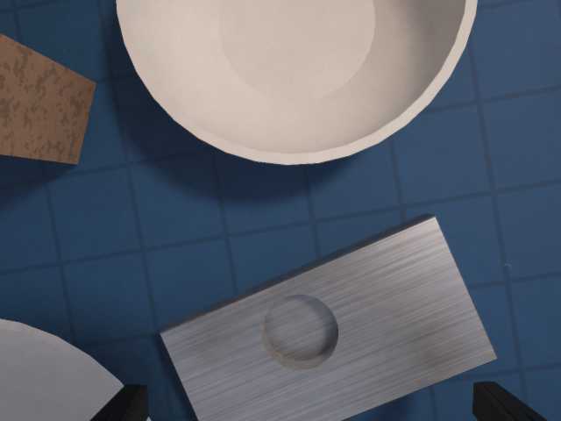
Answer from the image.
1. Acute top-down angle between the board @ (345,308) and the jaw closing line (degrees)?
24
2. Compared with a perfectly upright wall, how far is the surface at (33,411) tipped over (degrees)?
90
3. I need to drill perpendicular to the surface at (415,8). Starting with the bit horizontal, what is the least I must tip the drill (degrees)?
44
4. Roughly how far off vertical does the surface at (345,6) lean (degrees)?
90
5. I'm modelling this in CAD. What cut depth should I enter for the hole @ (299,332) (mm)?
9
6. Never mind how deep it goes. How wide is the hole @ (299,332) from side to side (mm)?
25
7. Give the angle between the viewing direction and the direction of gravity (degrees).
4
